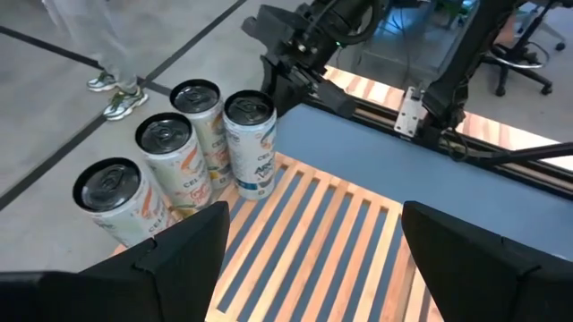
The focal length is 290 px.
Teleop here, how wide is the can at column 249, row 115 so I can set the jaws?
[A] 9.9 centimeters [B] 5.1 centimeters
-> B
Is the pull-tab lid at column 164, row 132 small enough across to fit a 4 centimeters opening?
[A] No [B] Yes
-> A
